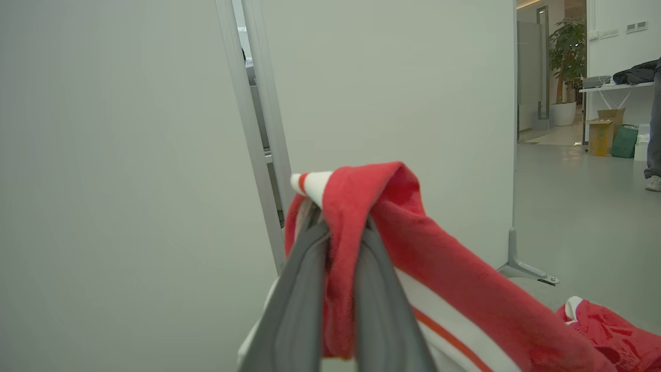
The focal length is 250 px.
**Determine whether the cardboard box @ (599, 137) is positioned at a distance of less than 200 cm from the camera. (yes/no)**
No

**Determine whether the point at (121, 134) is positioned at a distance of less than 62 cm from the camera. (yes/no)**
Yes

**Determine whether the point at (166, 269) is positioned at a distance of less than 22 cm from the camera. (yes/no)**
No

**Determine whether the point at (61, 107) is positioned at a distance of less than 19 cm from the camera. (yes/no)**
No

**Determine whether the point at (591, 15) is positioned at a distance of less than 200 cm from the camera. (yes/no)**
No

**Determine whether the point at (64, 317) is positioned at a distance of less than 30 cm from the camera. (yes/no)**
No

